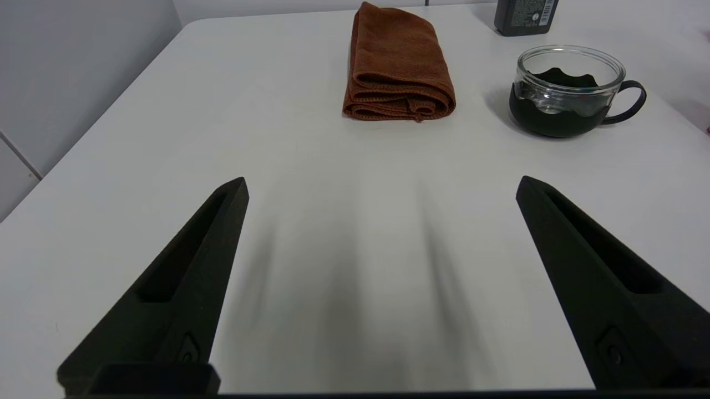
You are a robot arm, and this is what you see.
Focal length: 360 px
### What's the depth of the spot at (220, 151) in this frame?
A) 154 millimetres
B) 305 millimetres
B

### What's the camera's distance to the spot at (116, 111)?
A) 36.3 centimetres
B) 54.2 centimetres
A

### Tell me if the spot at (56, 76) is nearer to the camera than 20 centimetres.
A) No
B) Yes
A

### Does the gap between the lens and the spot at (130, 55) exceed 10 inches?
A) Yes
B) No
A

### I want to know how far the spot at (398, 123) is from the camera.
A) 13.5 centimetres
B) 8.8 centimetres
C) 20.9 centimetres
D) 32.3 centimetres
D

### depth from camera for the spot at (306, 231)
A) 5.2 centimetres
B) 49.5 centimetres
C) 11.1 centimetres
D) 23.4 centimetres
D

